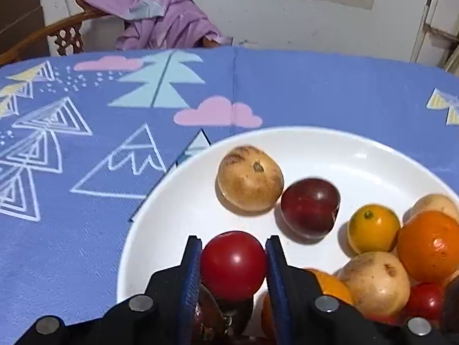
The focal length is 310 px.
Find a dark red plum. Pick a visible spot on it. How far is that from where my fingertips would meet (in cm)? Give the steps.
Where the fingertips would meet: pixel (231, 250), depth ≈ 13.1 cm
Dark red plum: pixel (310, 208), depth ≈ 18.5 cm
Forward = object depth − fingertip depth = 18.5 − 13.1 = 5.4 cm
Right of the fingertips ≈ 4.8 cm
Down from the fingertips ≈ -1.1 cm
Total distance = √(forward² + right² + down²) = √(5.4² + 4.8² + (-1.1)²) = 7.3 cm
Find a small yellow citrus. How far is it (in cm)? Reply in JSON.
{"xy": [373, 228], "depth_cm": 17.4}
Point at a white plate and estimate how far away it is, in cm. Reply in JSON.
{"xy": [337, 151], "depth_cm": 24.5}
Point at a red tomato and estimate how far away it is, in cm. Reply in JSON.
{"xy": [233, 265], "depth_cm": 10.8}
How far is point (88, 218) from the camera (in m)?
0.21
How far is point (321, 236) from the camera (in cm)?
19.4
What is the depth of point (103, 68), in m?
0.36
